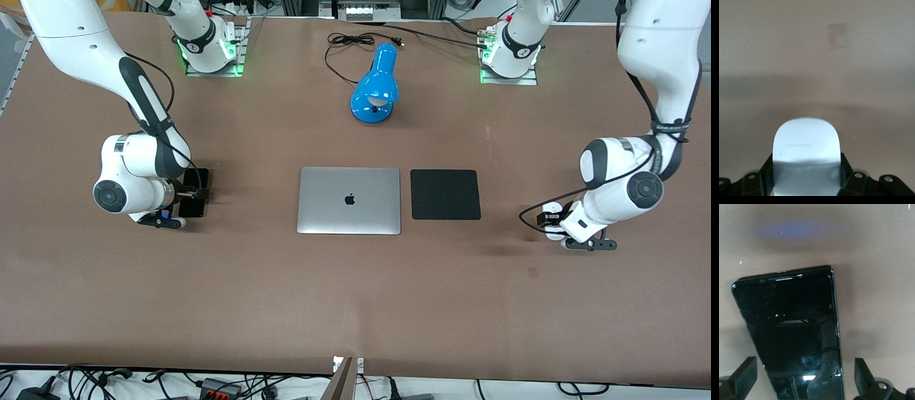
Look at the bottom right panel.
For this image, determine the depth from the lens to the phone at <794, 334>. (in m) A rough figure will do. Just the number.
0.13
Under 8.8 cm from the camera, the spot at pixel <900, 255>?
nope
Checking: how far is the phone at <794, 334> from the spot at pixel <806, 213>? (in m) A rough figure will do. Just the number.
0.09
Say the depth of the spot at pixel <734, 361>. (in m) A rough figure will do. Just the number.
0.16
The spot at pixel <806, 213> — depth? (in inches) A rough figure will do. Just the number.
4
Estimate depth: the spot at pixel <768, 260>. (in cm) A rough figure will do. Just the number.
11
